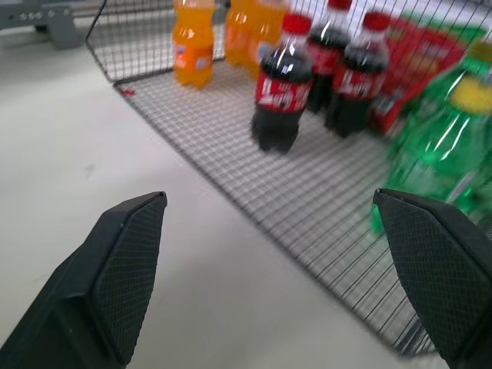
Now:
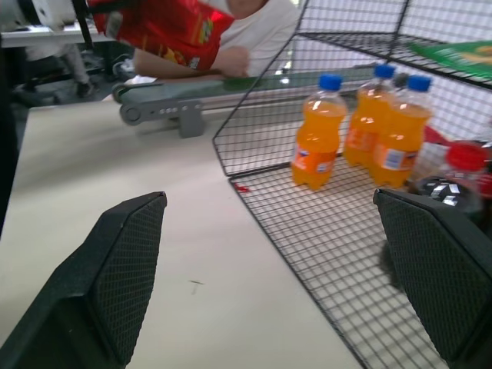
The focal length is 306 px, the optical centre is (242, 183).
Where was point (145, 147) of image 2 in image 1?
[13, 62]
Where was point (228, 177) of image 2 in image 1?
[113, 84]
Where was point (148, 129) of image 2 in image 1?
[14, 43]
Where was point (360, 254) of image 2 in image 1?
[238, 133]
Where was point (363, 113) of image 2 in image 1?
[236, 10]
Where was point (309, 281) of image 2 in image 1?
[194, 157]
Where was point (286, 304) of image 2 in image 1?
[174, 175]
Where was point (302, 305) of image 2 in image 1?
[188, 174]
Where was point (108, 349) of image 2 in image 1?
on the gripper
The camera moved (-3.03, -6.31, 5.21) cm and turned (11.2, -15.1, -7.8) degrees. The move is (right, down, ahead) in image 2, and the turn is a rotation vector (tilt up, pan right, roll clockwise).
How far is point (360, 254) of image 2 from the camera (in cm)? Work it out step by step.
In image 1: (238, 133)
Lens distortion: small
With the camera's turn undone = (238, 133) rotated by (-11.2, 15.1, 7.8) degrees = (323, 198)
Parallax in y = 198 - 254 = -56 px
Pixels from centre = 198 - 183 = 15 px
Depth = (focal length * move down - pixels from centre * move ahead) / parallax = (306 * (-6.31) - 15 * 5.21) / (-56) = (-1930.86 - 78.15) / (-56) = -2009.01 / (-56) = 35.9 cm
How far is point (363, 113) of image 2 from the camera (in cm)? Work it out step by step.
In image 1: (236, 10)
Lens distortion: small
With the camera's turn undone = (236, 10) rotated by (-11.2, 15.1, 7.8) degrees = (334, 83)
Parallax in y = 83 - 113 = -30 px
Pixels from centre = 83 - 183 = -100 px
Depth = (focal length * move down - pixels from centre * move ahead) / parallax = (306 * (-6.31) - (-100) * 5.21) / (-30) = (-1930.86 - (-521)) / (-30) = -1409.86 / (-30) = 47.0 cm
